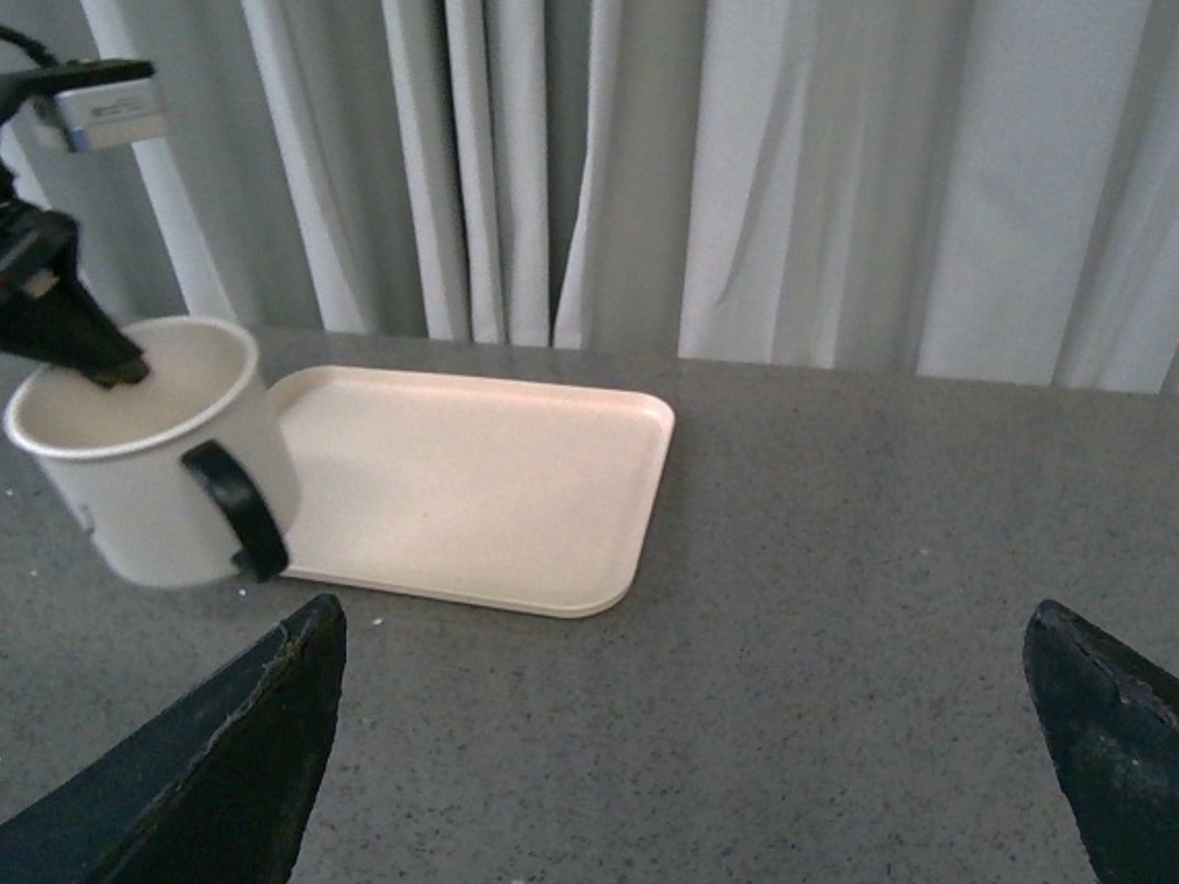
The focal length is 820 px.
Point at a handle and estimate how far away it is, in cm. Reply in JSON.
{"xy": [262, 553], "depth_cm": 36.8}
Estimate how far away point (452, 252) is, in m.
0.666
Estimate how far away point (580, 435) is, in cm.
58.6
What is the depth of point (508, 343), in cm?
71.8
